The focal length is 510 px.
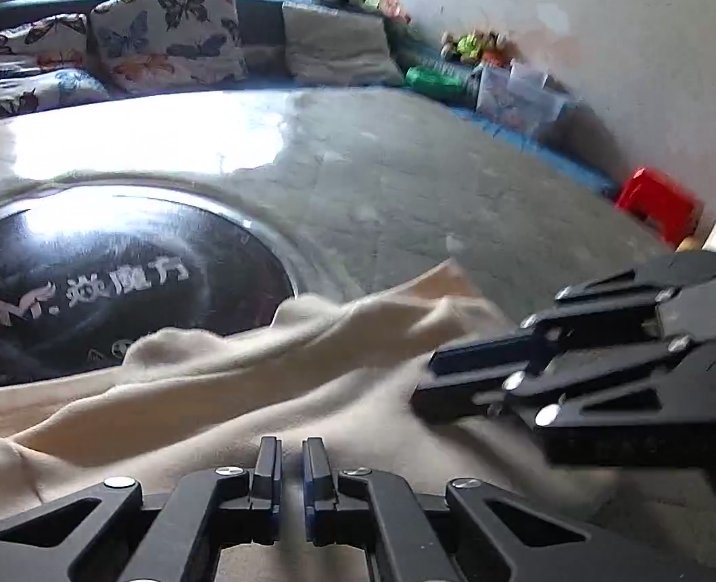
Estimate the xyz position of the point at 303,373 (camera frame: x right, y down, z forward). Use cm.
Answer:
(-2.3, 3.4, 20.6)

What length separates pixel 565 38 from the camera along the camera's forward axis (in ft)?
6.705

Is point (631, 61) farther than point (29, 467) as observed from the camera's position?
Yes

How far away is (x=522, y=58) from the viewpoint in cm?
225.7

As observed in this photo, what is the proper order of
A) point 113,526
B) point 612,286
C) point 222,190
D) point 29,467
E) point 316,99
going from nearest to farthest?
point 113,526 → point 29,467 → point 612,286 → point 222,190 → point 316,99

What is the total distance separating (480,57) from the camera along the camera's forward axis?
2.324 m

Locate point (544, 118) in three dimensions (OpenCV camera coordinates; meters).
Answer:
(0.838, -0.762, 2.020)

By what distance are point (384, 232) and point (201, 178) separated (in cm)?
15.2

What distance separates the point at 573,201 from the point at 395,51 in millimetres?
2344

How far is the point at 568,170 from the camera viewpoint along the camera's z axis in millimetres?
1844

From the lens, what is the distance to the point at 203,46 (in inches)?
71.23

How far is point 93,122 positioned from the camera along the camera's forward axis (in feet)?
1.468

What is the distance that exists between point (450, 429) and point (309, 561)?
0.283ft

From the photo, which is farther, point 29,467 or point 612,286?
point 612,286

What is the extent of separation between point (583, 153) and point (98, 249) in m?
2.337

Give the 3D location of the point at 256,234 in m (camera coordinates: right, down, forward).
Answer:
(-0.068, -0.038, 0.333)

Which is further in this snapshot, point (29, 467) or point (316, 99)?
point (316, 99)

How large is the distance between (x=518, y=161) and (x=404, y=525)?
62.6 cm

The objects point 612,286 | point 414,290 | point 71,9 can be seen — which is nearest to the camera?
point 612,286

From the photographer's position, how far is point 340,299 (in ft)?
0.942

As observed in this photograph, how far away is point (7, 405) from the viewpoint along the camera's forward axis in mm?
164

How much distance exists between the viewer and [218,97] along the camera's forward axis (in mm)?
580

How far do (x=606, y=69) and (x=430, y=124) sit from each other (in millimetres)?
1835
